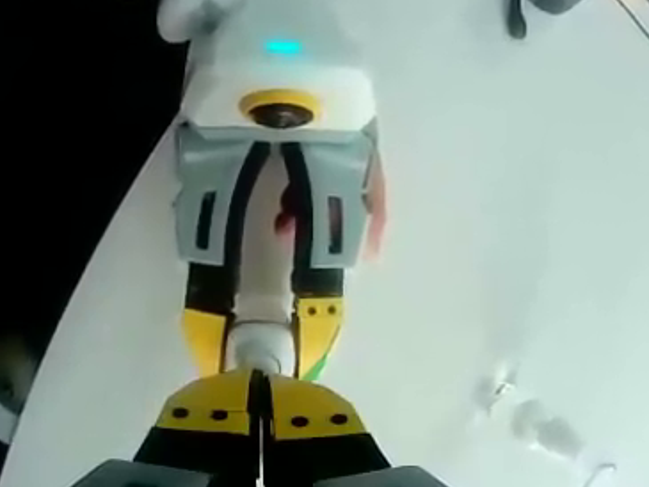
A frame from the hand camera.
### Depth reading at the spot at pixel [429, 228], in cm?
25.9

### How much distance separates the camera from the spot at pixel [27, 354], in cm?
26.4

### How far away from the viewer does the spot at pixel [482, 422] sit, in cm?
27.2

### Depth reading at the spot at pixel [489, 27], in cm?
26.9

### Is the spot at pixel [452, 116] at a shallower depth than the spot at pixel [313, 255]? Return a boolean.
False

